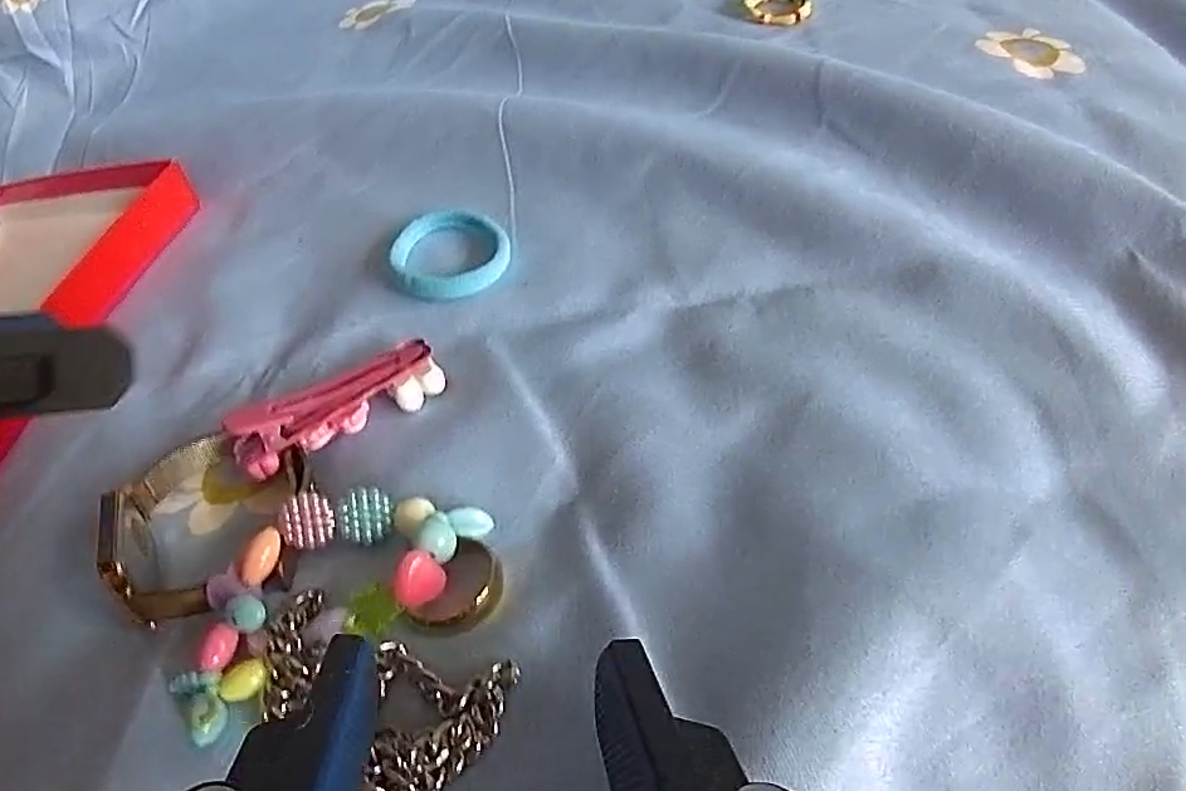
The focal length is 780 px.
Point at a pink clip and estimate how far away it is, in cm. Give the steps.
Position in the image: (333, 409)
Opposite edges: (232, 452), (434, 360)
Span in the image = √((434 - 232)² + (452 - 360)²) = 222 px
Real span ≈ 6.0 cm
Depth = focal length · real span / span in the image = 780 · 6.0 / 222 = 21.1 cm
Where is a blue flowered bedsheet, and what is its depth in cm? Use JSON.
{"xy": [982, 359], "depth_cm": 15.0}
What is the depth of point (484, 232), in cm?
23.1
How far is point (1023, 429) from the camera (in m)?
0.137
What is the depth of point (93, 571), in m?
0.202
